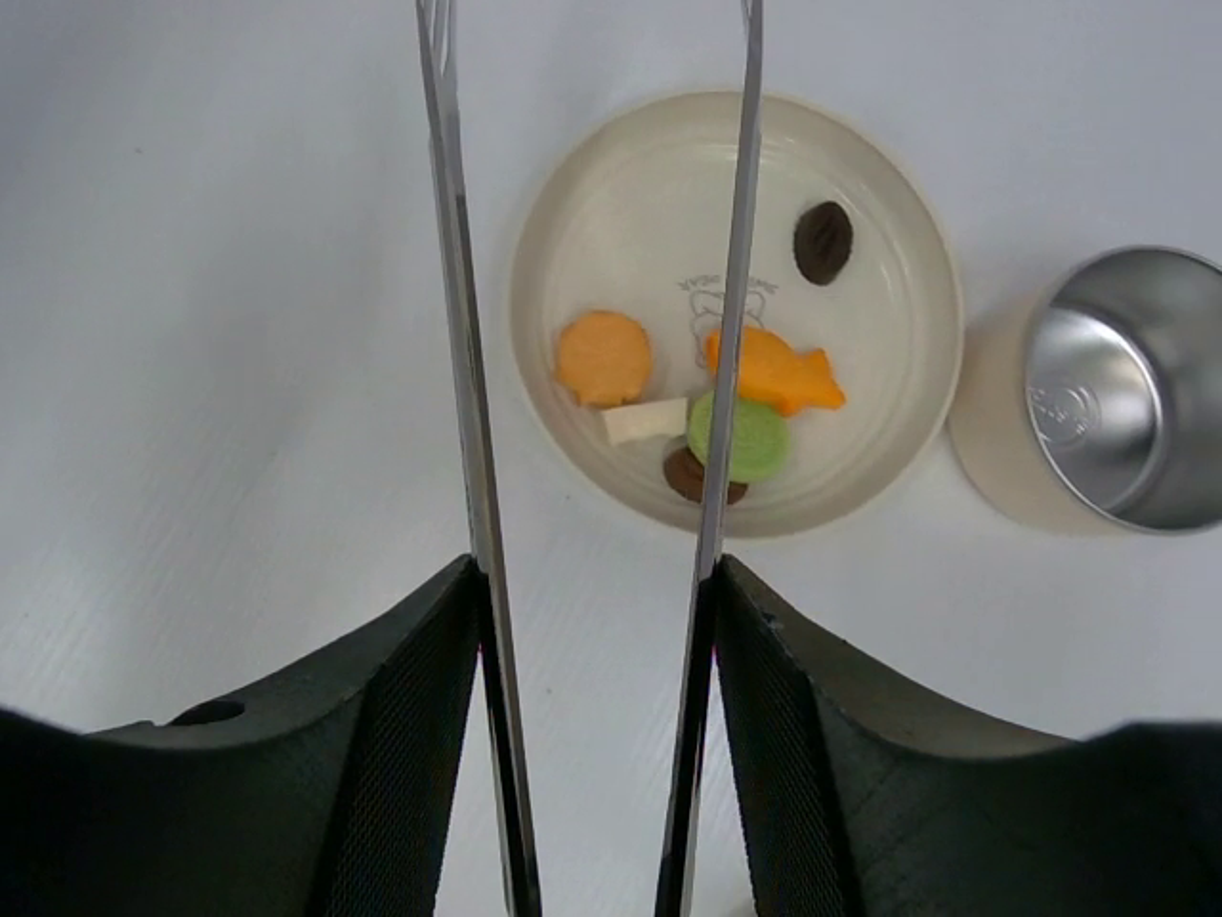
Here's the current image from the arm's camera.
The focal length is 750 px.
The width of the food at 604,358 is 40 mm.
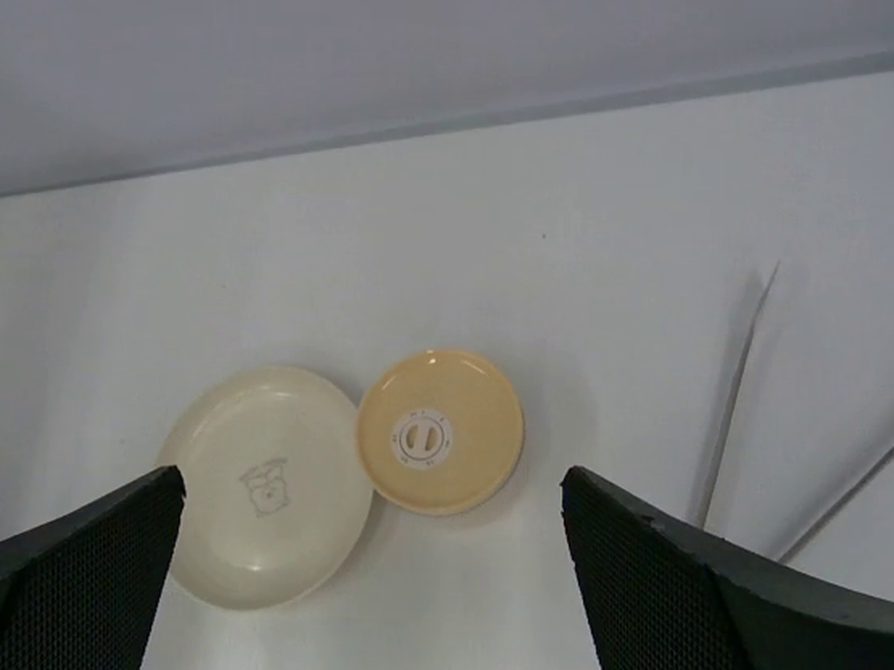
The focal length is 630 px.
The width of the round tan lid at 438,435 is 112 mm.
